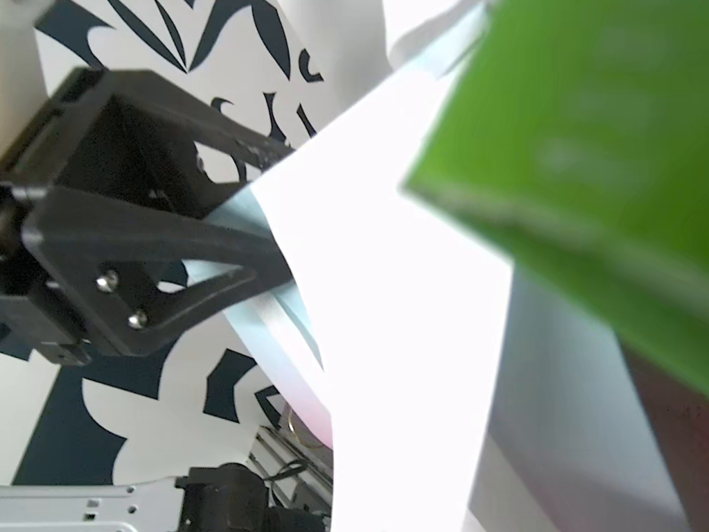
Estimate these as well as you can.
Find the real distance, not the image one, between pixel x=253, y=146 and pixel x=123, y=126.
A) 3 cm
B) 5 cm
B) 5 cm
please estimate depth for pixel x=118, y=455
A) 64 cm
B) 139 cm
A) 64 cm
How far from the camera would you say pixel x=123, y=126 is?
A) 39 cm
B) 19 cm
B) 19 cm
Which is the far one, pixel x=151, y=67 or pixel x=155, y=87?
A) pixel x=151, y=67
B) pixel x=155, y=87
A) pixel x=151, y=67
